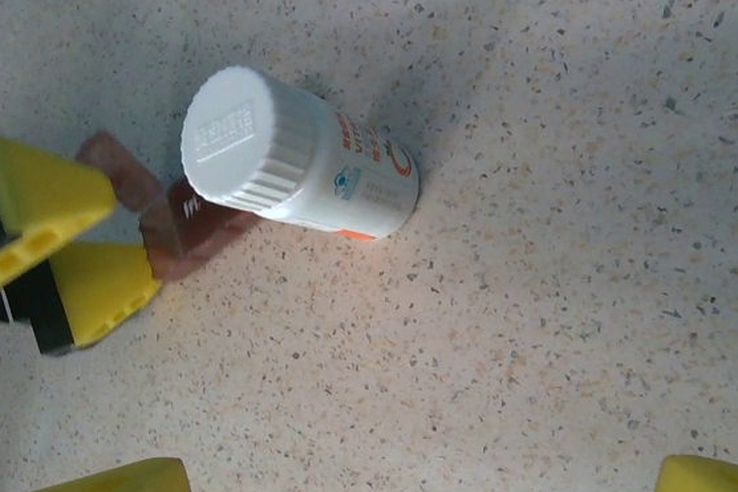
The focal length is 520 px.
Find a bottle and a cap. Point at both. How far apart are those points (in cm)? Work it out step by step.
Bottle: at (268, 151), depth ≈ 14.6 cm
Cap: at (247, 133), depth ≈ 14.8 cm
Gap across the image ≈ 0.9 cm
Depth gap = 14.8 - 14.6 = 0.2 cm
Straight-line distance = √(gap across the image² + depth gap²) = √(0.9² + 0.2²) = 0.9 cm
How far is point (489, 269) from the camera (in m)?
0.197
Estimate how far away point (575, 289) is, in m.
0.180
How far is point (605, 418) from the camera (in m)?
0.173
